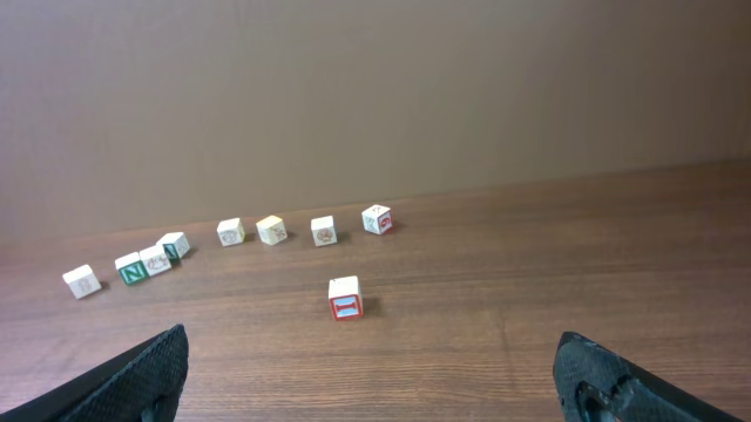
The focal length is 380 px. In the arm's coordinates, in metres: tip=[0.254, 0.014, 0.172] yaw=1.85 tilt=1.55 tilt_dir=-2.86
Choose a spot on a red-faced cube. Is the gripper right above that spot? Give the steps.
Red-faced cube: pixel (345, 297)
Spot straight below the gripper: below the image
Gap right in the image ≈ -0.051 m
Gap up in the image ≈ 0.229 m
Image right, in the arm's axes = (cos(yaw), sin(yaw)) = (cos(1.85), sin(1.85)) = (-0.276, 0.961)
Image up, in the arm's axes = (-sin(yaw), cos(yaw)) = (-0.961, -0.276)
Move = gap right · image right + gap up · image up = -0.051 · (-0.276, 0.961) + 0.229 · (-0.961, -0.276) = (-0.206, -0.112) m
Goal = tip + move = (0.254, 0.014) + (-0.206, -0.112) = (0.048, -0.098) m
Distance to move = √((-0.206)² + (-0.112)²) = 0.234 m
Lined up (within 0.02 m)? 0.234 ≥ 0.02, so no
